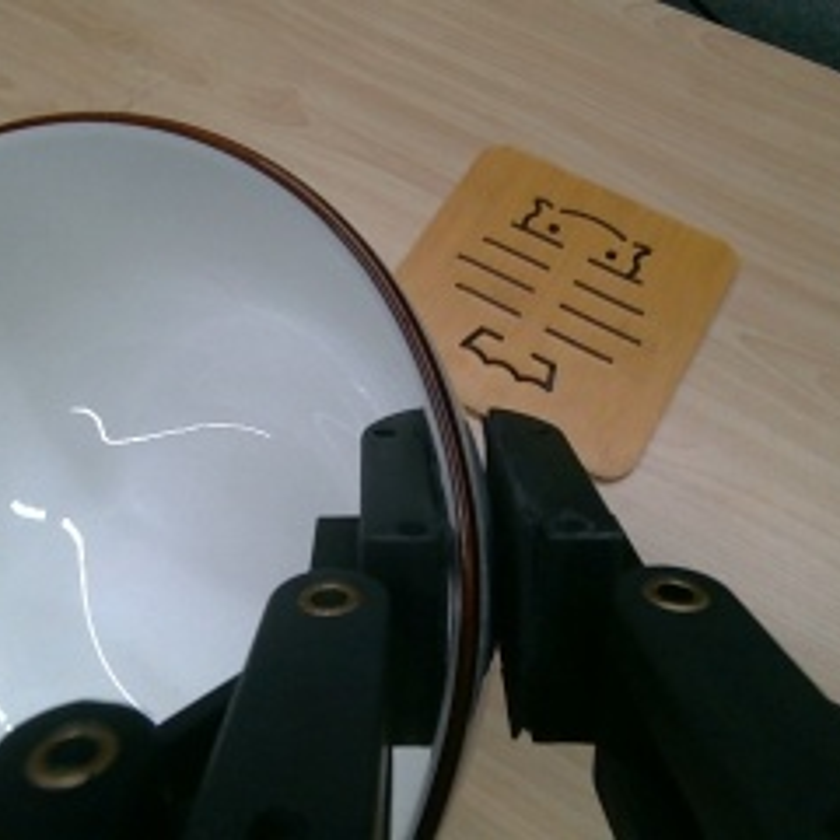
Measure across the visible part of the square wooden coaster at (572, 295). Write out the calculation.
Real span ≈ 14.2 cm
Edge pixels: (420, 234), (683, 372)
Span in the image = sqrt((683 - 420)^2 + (372 - 234)^2) = 297 px
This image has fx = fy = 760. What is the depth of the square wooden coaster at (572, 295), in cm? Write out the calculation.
Depth = focal length * real span / span in the image = 760 * 14.2 / 297 = 36.3 cm
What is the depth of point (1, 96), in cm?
42.9
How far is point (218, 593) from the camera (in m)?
0.170
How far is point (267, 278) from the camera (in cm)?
14.0
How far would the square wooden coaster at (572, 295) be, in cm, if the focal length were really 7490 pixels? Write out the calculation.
Depth = focal length * real span / span in the image = 7490 * 14.2 / 297 = 358.1 cm
